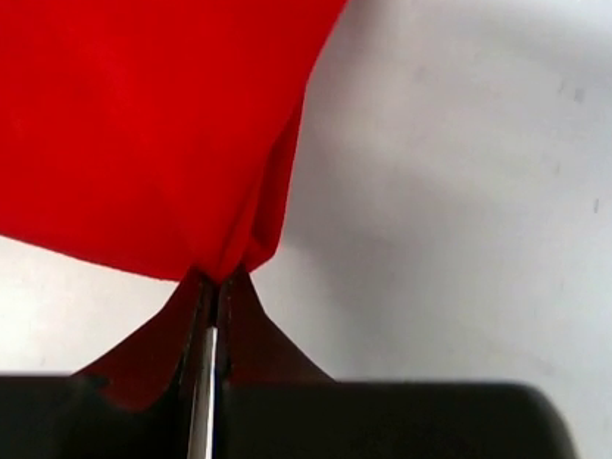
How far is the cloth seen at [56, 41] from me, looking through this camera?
Around 182 mm.
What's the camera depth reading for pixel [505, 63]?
169 mm or so.
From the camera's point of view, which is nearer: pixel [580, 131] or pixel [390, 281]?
Pixel [580, 131], I think.
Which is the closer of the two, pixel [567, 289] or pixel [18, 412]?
Pixel [18, 412] is closest.
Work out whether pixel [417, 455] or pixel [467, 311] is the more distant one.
The farther one is pixel [467, 311].
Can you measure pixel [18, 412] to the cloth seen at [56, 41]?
180 mm
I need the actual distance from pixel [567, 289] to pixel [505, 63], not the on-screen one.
76 mm or so.
